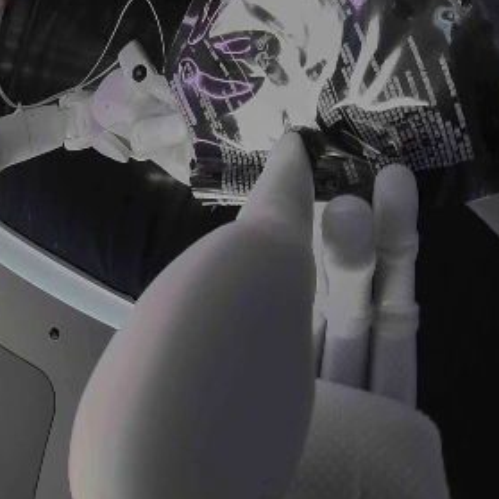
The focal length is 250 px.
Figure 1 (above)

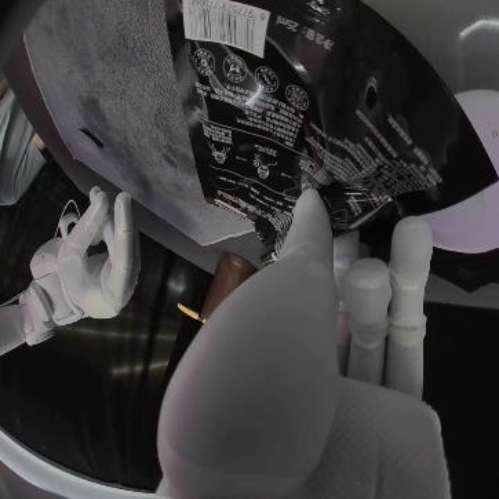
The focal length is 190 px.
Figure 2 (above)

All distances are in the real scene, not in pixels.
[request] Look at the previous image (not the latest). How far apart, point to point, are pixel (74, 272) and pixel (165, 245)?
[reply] 0.71 metres.
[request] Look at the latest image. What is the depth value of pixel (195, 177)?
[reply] 0.17 metres.
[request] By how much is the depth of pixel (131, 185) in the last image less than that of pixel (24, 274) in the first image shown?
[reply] 0.91 metres.
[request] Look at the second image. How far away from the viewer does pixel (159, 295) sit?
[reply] 1.28 metres.
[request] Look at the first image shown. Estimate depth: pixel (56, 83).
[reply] 0.94 metres.
